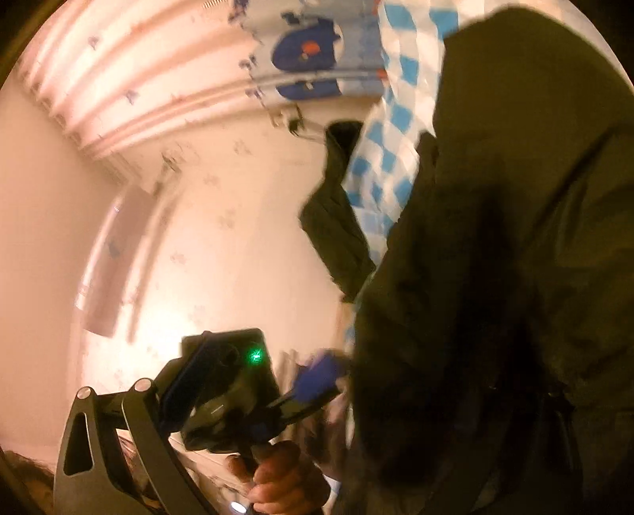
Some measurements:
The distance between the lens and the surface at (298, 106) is 35.9 inches.
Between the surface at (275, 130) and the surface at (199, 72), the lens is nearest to the surface at (199, 72).
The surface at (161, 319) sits 41.6 inches from the camera.
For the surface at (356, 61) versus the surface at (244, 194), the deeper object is the surface at (244, 194).
